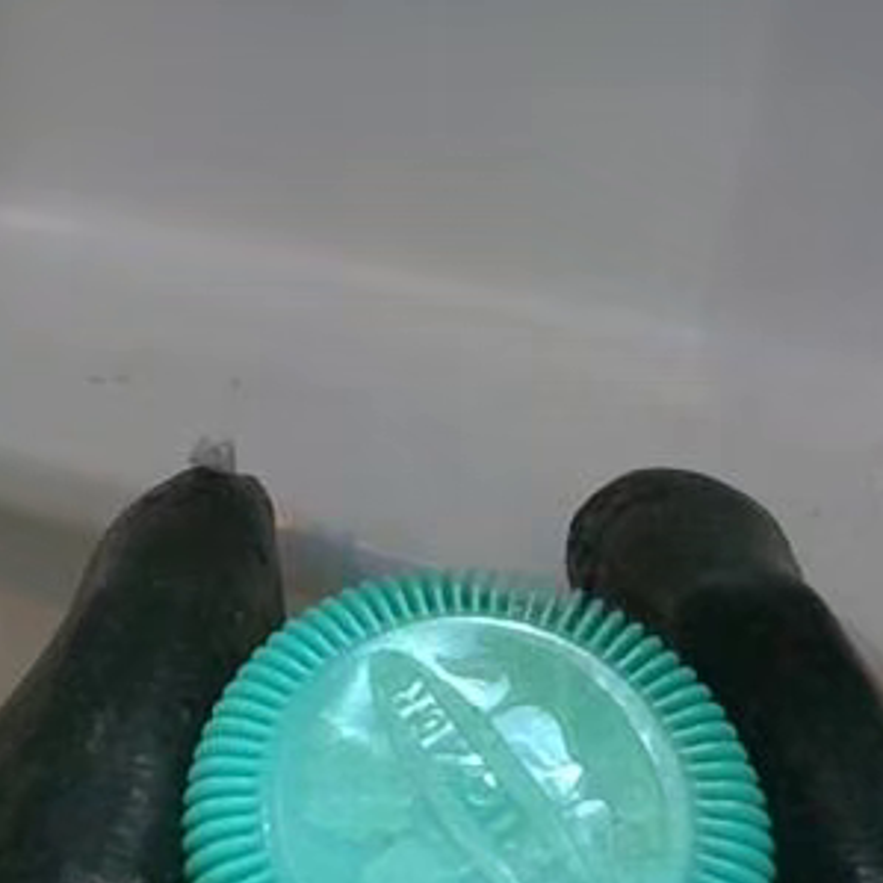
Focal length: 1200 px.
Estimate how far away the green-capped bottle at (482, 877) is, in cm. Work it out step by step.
Physical size ≈ 3.0 cm
Endpoints: (190, 877), (772, 877)
Size in the image = 772 − 190 = 582 px
Depth = focal length × physical size ÷ size in the image = 1200 × 3.0 ÷ 582 = 6.2 cm
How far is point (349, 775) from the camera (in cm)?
6.4
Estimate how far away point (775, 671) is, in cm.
6.9
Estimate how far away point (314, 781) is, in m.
0.063
